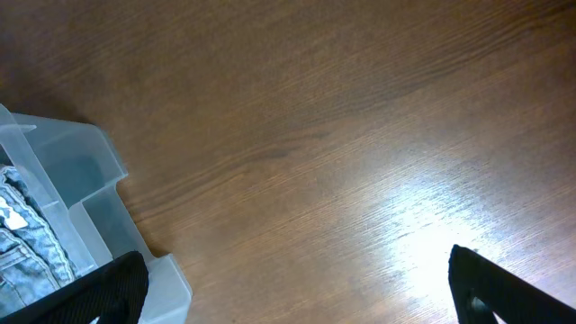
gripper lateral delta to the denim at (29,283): Left 8 in.
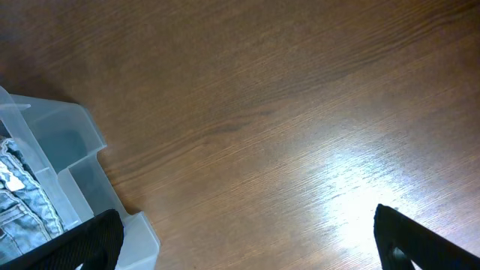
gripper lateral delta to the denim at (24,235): Left 8 in.
